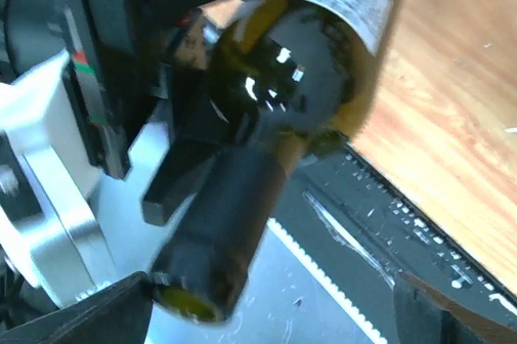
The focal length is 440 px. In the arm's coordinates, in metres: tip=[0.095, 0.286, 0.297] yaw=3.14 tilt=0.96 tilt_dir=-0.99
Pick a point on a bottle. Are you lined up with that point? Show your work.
Bottle: pixel (301, 47)
Where the gripper would land if lowered vertically: (272, 282)
Error right in the image ≈ -0.008 m, after correcting for the viewing angle (in raw pixels, the point is right of the landing spot)
Error up in the image ≈ 0.085 m
Image right, in the arm's axes = (cos(yaw), sin(yaw)) = (cos(3.14), sin(3.14)) = (-1.000, 0.002)
Image up, in the arm's axes = (-sin(yaw), cos(yaw)) = (-0.002, -1.000)
Move = error right × image right + error up × image up = -0.008 × (-1.000, 0.002) + 0.085 × (-0.002, -1.000) = (0.008, -0.085) m
Target = tip + move = (0.095, 0.286) + (0.008, -0.085) = (0.103, 0.201) m
Distance to move = √(0.008² + (-0.085)²) = 0.085 m
Lined up (within 0.02 m)? 0.085 ≥ 0.02, so no
